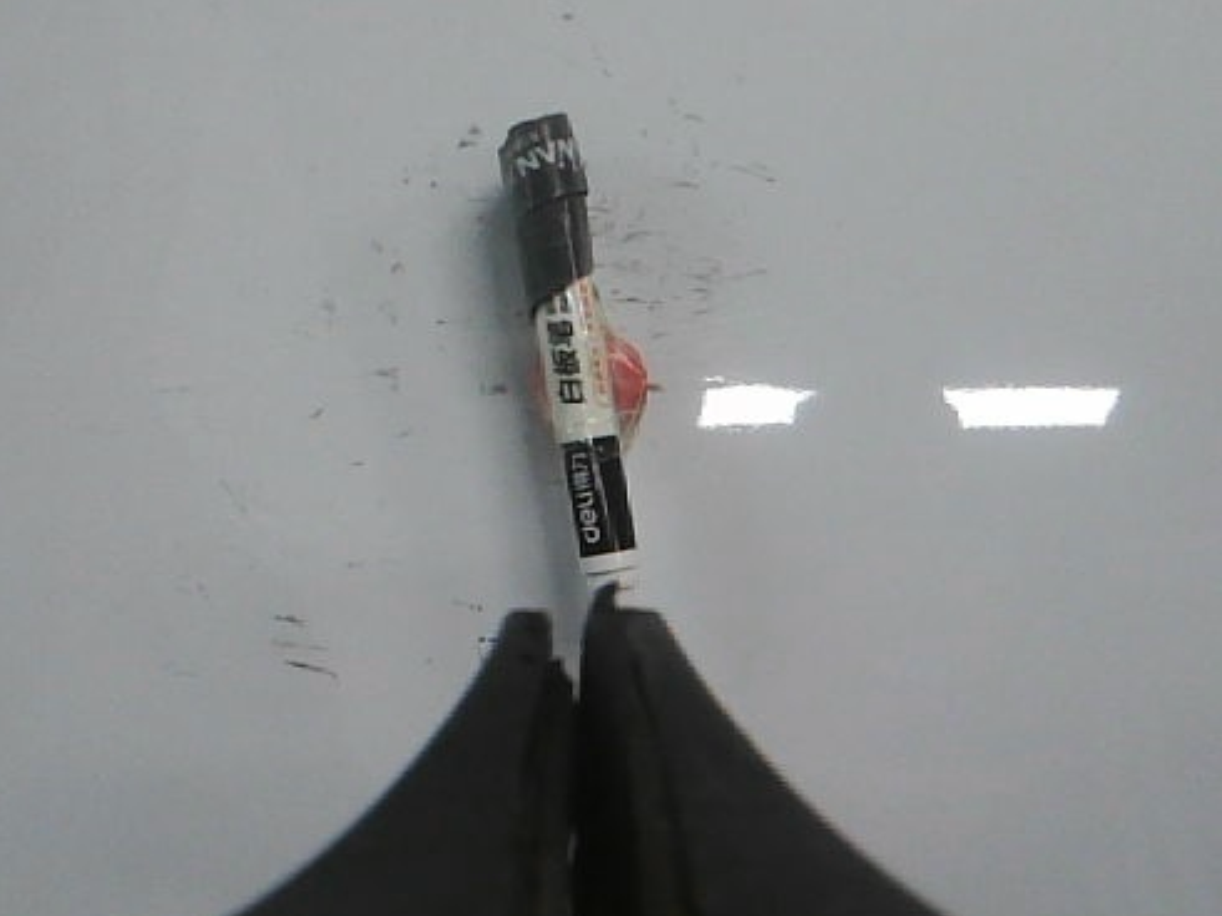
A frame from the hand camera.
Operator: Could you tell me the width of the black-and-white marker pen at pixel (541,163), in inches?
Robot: 0.6 in
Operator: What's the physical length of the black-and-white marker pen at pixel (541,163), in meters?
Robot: 0.113 m
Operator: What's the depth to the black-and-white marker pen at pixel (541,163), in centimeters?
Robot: 29.5 cm
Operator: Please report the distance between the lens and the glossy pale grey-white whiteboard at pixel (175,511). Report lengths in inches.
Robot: 12.5 in
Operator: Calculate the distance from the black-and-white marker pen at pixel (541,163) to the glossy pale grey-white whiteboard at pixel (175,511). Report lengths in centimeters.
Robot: 13.1 cm
